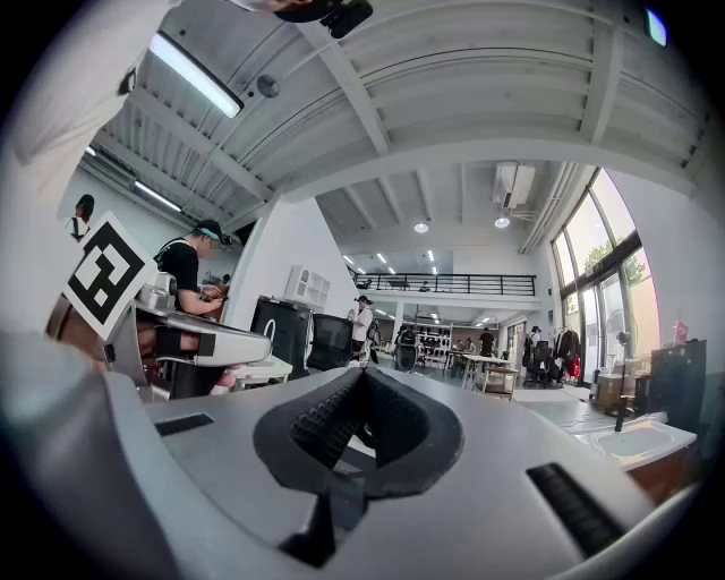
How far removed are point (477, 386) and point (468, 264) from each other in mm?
5074

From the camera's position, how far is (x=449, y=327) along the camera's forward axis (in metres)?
5.546

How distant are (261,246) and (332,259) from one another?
2.557 m

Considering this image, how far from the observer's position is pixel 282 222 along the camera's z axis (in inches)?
83.52

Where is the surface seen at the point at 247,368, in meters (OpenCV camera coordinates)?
(-0.804, 0.579, 0.970)

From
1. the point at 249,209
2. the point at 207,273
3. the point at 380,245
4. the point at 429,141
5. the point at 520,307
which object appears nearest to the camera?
the point at 429,141

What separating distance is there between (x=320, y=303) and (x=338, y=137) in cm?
314.1

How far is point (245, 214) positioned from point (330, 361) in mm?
2903

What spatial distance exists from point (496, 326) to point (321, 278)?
19.554ft

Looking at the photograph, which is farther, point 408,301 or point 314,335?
point 408,301

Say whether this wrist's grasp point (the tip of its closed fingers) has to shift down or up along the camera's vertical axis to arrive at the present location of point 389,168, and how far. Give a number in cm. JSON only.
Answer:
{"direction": "up", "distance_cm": 116.5}

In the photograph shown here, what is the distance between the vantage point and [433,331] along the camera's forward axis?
579.3 centimetres

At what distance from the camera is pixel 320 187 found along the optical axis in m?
1.854

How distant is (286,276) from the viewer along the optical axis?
10.322 ft

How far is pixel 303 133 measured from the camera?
1.401m

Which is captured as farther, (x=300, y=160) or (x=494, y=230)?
(x=494, y=230)

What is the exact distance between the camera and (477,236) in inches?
212.69

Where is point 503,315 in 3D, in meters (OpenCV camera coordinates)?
(4.796, 1.084, 4.944)

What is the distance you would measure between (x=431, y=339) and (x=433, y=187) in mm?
4942

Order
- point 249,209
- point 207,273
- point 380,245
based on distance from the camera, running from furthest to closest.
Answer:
point 380,245 > point 207,273 > point 249,209

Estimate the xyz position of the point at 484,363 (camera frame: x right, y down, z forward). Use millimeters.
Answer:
(1487, 985, 1775)

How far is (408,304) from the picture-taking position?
6.324m

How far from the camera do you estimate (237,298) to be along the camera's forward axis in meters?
1.649

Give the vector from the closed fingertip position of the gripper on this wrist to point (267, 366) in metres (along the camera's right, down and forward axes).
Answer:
(-0.704, 0.550, 0.981)

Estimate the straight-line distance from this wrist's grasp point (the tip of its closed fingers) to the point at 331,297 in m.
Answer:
4.333

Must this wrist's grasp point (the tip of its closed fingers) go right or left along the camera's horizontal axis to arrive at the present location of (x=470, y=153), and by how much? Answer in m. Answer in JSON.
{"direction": "right", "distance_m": 0.883}

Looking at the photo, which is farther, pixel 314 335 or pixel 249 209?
pixel 249 209
